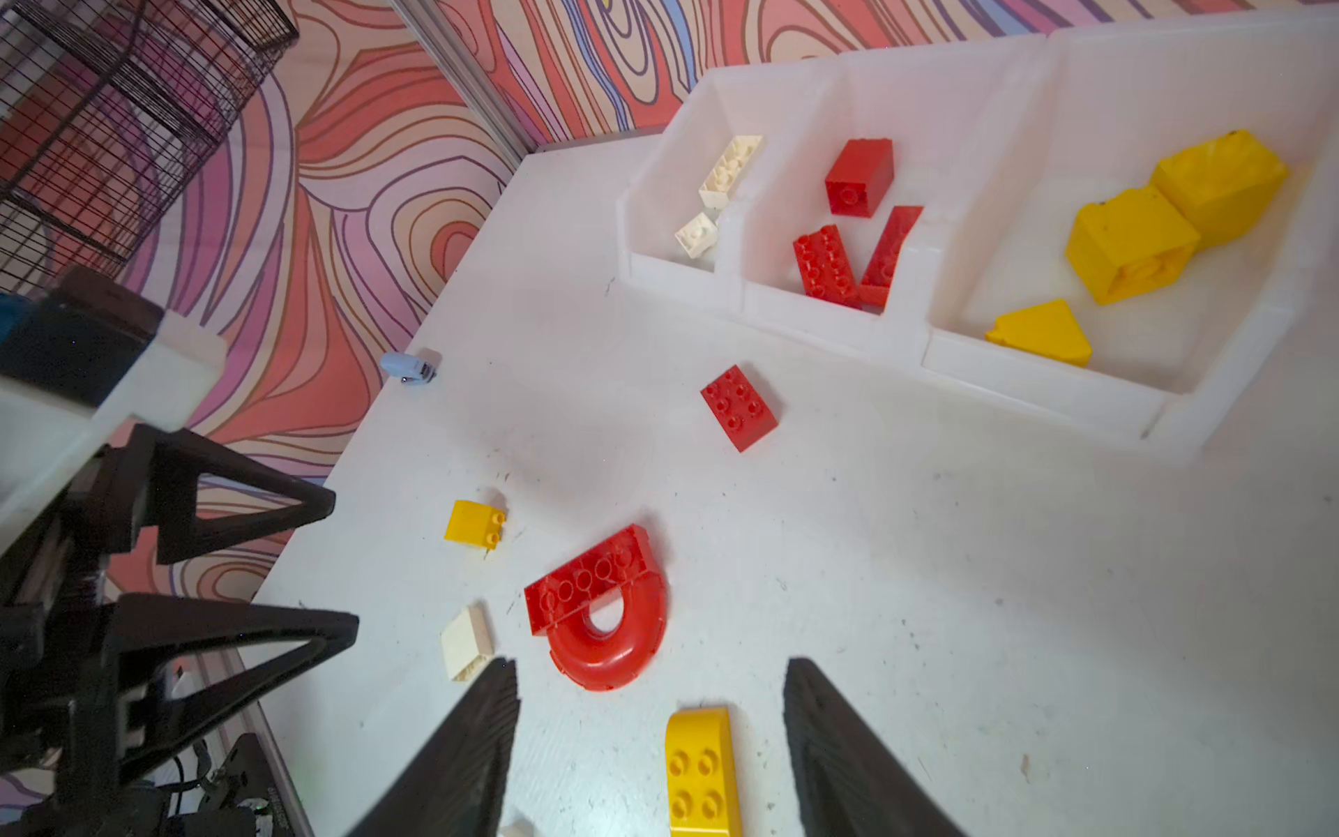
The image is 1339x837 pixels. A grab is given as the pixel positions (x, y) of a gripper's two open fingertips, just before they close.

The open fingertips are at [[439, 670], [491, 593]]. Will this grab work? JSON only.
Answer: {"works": true}

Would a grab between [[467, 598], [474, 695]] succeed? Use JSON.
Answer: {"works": true}

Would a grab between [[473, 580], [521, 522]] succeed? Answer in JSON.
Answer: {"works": false, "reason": "misses"}

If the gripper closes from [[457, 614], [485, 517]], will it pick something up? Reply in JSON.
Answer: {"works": false, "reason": "finger_hits_object"}

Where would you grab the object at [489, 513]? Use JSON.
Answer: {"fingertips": [[469, 576], [494, 484]]}

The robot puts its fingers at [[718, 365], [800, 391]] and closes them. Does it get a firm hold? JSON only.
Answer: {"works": false, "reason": "slips"}

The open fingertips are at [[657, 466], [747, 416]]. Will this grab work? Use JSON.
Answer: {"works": false, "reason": "finger_hits_object"}

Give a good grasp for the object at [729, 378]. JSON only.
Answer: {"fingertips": [[710, 435], [772, 388]]}

